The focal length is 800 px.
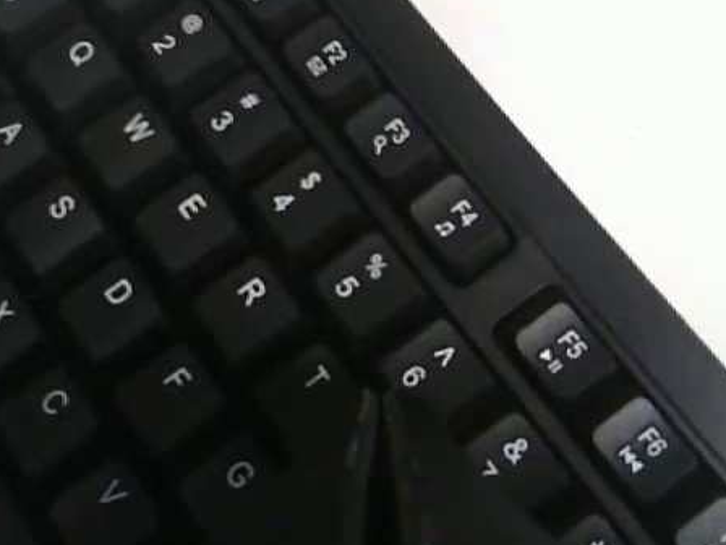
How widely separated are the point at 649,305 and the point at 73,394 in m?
0.10

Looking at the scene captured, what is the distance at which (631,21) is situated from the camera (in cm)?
16.7

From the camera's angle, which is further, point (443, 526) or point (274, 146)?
point (274, 146)

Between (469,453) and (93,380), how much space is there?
6.4cm

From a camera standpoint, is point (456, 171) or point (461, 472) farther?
point (456, 171)

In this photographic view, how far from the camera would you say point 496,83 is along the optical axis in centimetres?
16.3

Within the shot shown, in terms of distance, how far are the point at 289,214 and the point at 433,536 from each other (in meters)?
0.07

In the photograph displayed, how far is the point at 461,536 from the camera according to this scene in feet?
0.25

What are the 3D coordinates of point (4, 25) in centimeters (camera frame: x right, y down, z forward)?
(-6.7, -4.6, 15.1)

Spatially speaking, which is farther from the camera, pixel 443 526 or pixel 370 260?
pixel 370 260

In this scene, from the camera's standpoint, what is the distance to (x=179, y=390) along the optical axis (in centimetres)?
13.4

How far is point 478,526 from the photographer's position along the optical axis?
7.7cm

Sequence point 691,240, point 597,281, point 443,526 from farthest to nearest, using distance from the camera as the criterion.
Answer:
point 691,240
point 597,281
point 443,526

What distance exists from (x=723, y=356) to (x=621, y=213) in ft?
0.11

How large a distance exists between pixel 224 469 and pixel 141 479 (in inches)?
0.54

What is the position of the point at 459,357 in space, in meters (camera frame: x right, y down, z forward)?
(0.016, 0.014, 0.131)

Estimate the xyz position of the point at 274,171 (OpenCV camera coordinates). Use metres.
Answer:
(-0.016, -0.018, 0.141)

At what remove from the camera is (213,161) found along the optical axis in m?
0.14

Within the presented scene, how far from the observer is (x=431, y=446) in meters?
0.10

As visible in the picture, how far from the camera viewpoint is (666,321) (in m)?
0.13

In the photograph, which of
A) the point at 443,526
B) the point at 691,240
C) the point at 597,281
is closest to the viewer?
the point at 443,526

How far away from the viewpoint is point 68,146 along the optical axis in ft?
0.48

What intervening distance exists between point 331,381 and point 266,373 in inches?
0.43
